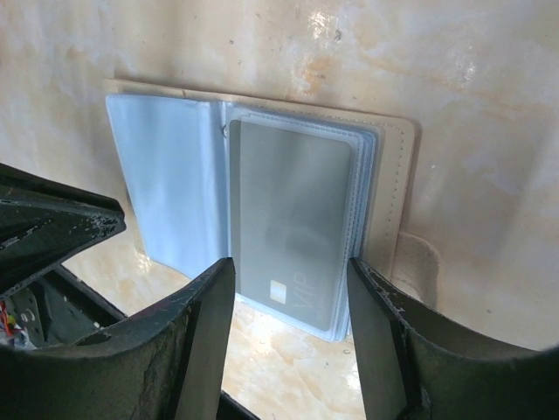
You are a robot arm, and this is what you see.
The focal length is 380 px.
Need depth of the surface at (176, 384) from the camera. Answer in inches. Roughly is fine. 3
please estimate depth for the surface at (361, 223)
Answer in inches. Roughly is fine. 6
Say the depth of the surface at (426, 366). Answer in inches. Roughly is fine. 2
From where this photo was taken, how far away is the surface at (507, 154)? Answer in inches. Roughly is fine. 4
